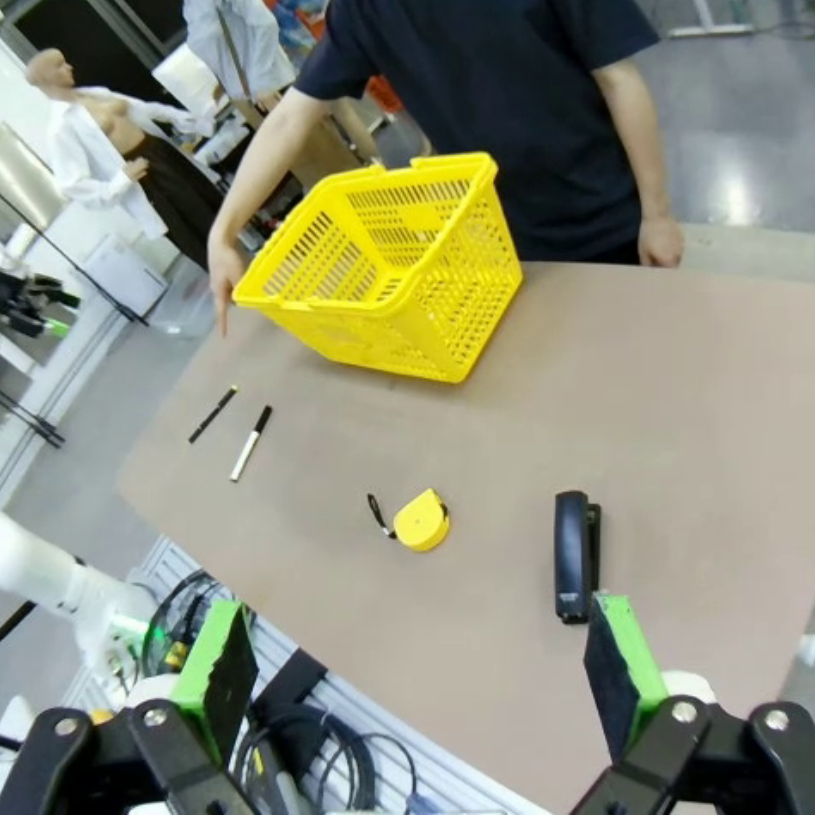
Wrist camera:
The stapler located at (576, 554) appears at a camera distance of 20.7 inches.
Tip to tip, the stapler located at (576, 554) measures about 4.7 inches.
